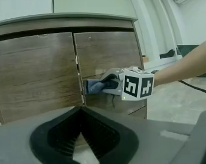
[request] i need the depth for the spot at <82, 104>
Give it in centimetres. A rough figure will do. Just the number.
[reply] 39
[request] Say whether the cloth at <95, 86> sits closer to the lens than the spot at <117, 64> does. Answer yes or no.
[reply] Yes.
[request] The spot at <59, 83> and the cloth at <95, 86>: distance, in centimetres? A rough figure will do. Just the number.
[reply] 14
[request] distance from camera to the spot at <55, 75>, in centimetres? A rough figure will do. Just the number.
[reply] 32
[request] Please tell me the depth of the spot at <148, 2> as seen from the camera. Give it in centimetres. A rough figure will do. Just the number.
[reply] 158
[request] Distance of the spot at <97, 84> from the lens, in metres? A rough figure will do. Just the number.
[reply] 0.36
